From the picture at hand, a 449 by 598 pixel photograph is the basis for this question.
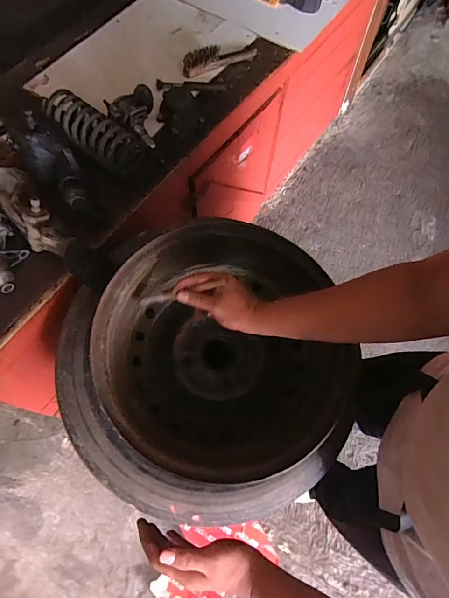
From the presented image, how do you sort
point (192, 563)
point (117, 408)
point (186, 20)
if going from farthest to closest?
point (186, 20) > point (117, 408) > point (192, 563)

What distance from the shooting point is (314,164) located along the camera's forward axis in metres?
1.696

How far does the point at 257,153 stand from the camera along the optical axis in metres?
1.201

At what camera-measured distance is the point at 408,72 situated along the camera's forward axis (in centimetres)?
189.7

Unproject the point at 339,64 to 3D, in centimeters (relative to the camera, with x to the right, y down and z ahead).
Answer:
(44.2, -90.3, 143.1)

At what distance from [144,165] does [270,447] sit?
628 mm

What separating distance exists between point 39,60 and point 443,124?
1.800m

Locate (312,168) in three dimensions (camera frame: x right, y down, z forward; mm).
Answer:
(401, -593, 1688)

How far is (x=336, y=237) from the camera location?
5.139 feet

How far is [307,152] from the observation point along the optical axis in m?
1.708

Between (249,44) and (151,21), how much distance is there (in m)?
0.279

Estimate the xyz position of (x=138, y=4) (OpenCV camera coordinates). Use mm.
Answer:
(-241, -825, 1042)

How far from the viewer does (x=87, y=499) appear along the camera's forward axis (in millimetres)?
1222

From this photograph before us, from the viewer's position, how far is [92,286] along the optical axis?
2.261 feet

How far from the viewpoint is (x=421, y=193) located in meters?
1.673

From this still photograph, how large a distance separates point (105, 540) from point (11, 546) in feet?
0.965

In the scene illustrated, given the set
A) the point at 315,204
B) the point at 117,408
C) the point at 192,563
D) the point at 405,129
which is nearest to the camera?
the point at 192,563

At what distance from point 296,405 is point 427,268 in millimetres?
333

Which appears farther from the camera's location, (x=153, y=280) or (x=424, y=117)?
(x=424, y=117)

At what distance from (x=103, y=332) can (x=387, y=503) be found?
0.455 meters

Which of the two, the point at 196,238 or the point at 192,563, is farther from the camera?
the point at 196,238

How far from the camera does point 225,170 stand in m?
1.043
